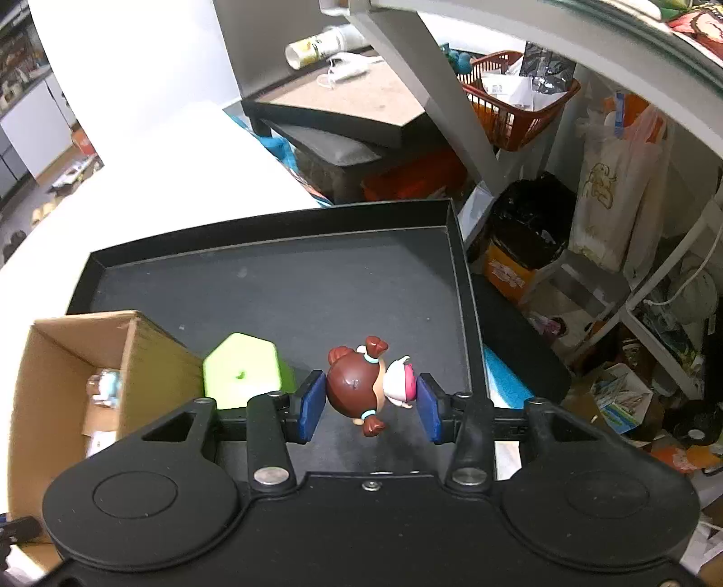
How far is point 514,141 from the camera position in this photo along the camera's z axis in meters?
0.377

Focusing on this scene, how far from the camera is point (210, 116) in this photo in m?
0.482

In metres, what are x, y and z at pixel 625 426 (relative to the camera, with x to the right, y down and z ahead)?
(0.401, 0.203, 0.395)

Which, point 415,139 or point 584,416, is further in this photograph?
point 584,416

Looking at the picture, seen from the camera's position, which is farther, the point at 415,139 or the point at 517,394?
the point at 415,139

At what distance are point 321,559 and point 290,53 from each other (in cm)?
78.8

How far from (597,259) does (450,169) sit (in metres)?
0.333

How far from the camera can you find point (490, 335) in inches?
19.18

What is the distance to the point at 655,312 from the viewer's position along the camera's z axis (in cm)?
40.0

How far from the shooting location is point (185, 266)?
301 mm

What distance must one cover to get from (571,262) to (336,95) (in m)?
0.640

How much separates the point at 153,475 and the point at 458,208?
69.4cm

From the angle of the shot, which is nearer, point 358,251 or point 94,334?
point 94,334

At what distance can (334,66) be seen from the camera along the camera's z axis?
0.580m

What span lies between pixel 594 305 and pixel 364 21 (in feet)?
2.625

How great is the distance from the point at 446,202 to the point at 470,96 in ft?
0.669

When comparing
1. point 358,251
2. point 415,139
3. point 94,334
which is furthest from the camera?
point 415,139

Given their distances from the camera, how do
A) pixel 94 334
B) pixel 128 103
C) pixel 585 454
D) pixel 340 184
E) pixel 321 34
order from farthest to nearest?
pixel 128 103 > pixel 321 34 > pixel 340 184 > pixel 94 334 > pixel 585 454

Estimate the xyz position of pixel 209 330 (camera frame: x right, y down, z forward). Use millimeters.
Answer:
(-139, 28, 264)

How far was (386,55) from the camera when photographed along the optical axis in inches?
9.48

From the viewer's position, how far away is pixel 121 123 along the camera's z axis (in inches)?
40.22

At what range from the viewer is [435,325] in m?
0.250

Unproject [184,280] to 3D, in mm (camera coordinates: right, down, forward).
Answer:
(-183, -17, 293)
